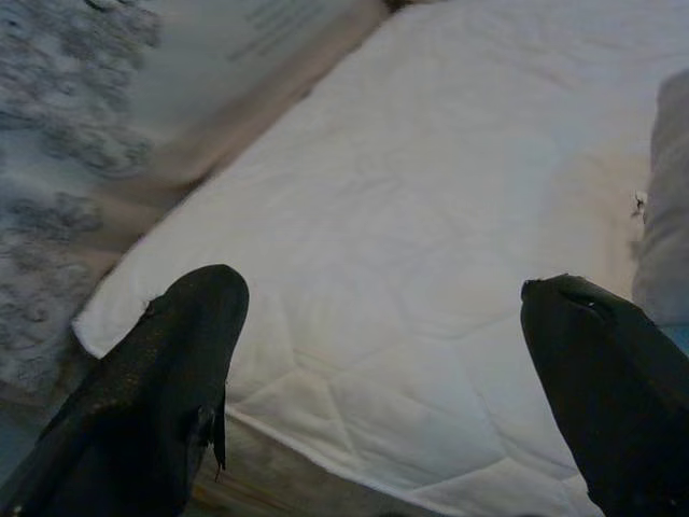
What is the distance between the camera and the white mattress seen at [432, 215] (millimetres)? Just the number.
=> 463
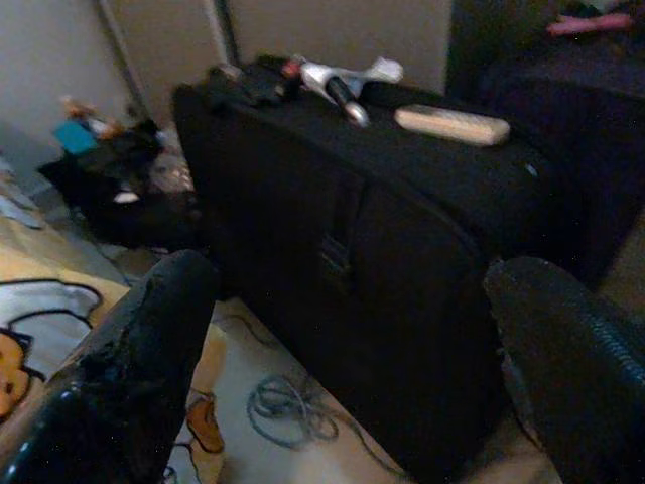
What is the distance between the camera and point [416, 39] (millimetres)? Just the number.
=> 620
